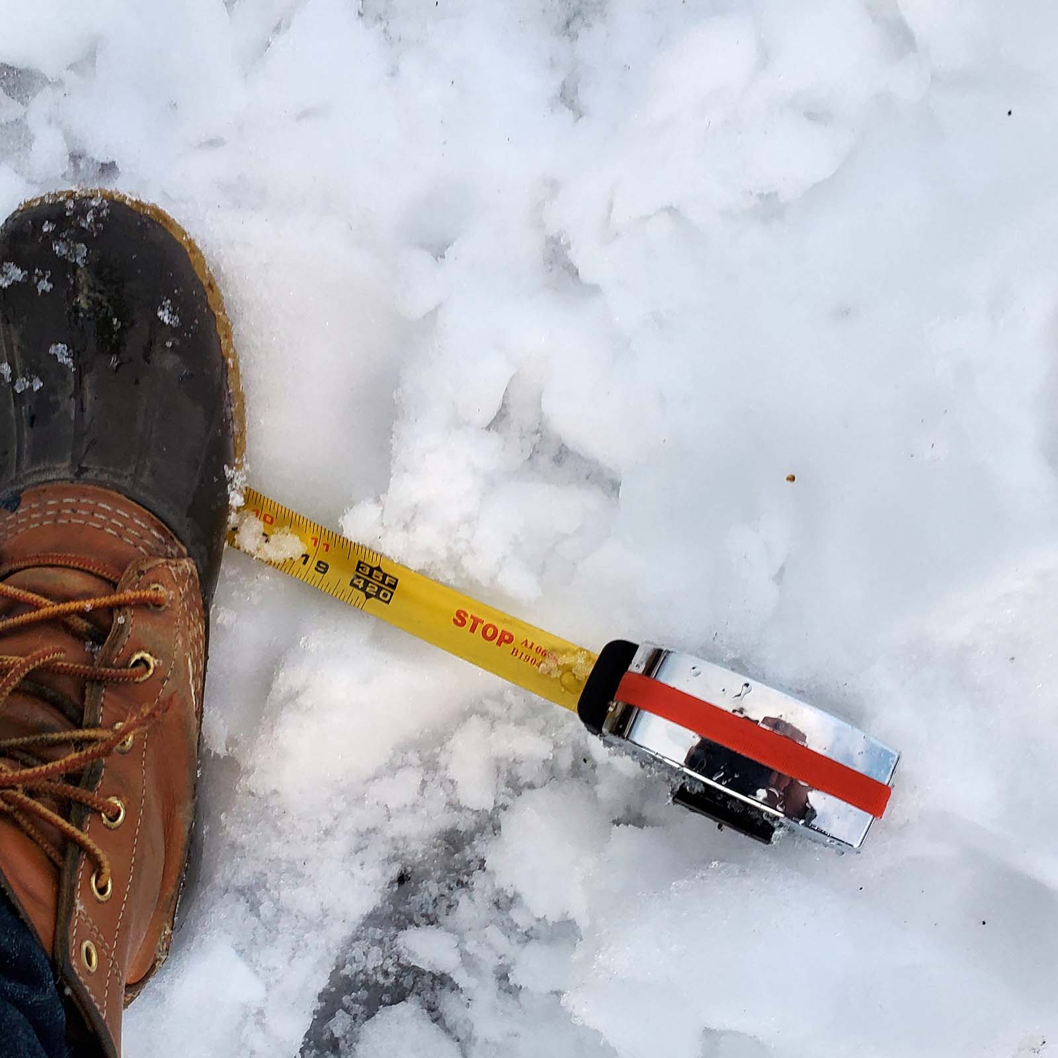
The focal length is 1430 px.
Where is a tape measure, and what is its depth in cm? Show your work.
Location: (613, 690)
Edge pixels: (233, 521), (883, 807)
Span in the image = √((883 − 233)² + (807 − 521)²) = 710 px
Physical span ≈ 22.9 cm
Distance = focal length × physical span / span in the image = 1430 × 22.9 / 710 = 46.1 cm
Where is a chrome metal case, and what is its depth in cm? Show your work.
Location: (722, 765)
Edge pixels: (588, 682), (871, 816)
Span in the image = √((871 − 588)² + (816 − 682)²) = 313 px
Physical span ≈ 9.9 cm
Distance = focal length × physical span / span in the image = 1430 × 9.9 / 313 = 45.2 cm
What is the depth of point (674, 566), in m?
0.522
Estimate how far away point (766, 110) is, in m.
0.524
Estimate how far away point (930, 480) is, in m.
0.517
